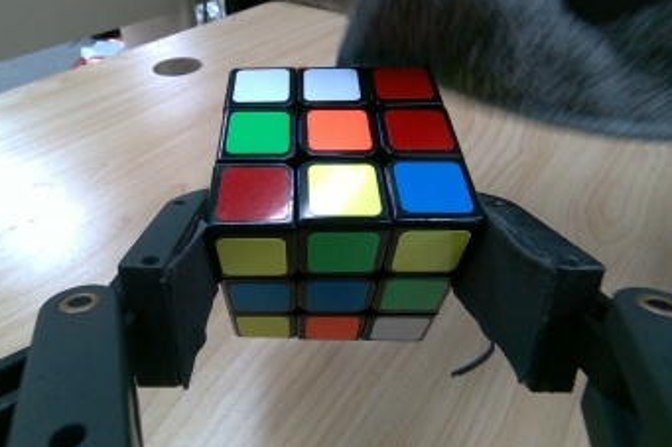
In reality, the colourful puzzle cube seen at (347,219) is five centimetres wide.
Looking at the colourful puzzle cube seen at (347,219) and the grey cloth seen at (611,77), the one further back is the grey cloth.
